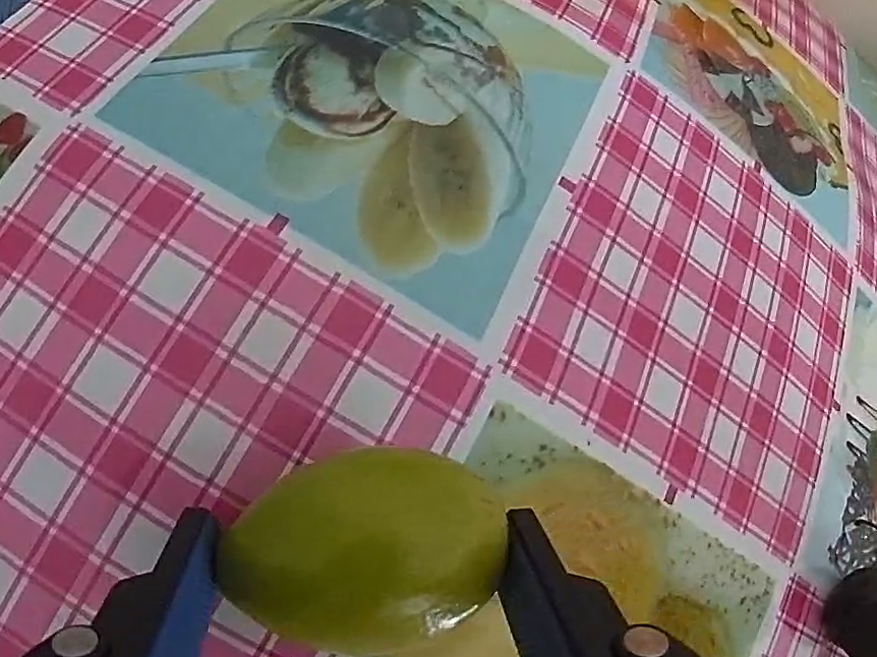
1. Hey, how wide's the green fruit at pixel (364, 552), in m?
0.050 meters.
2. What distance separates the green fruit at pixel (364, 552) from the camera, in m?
0.098 meters.
